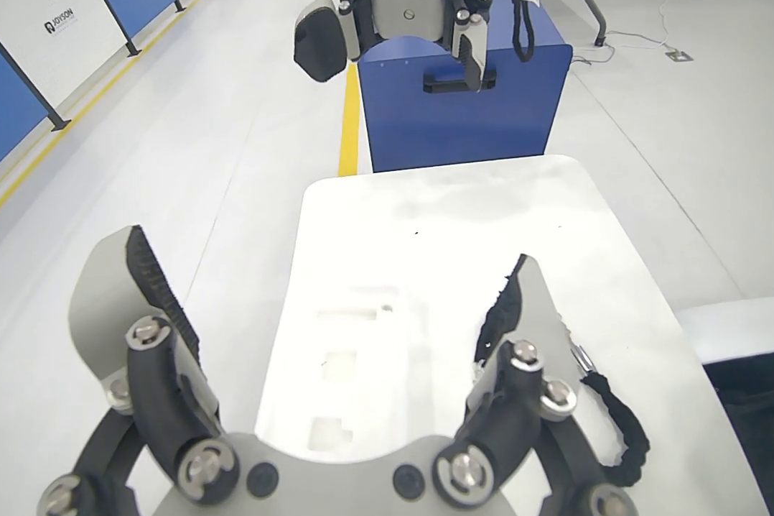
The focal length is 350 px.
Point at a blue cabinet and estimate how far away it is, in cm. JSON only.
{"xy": [467, 127], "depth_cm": 75.5}
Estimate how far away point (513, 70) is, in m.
0.650
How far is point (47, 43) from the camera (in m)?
2.773
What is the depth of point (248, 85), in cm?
263.2
